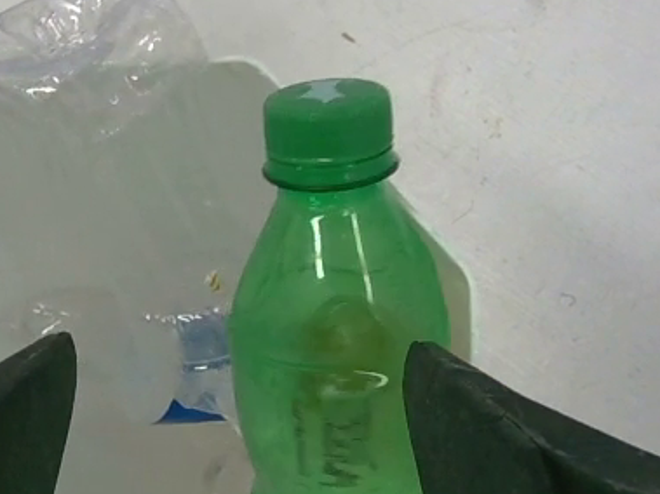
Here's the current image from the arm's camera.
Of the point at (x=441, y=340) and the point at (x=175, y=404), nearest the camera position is the point at (x=441, y=340).
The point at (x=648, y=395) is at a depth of 41.7 cm.
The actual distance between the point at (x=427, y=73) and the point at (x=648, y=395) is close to 24.9 cm.
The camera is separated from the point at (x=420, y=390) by 13.6 cm.
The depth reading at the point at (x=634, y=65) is 46.4 cm.
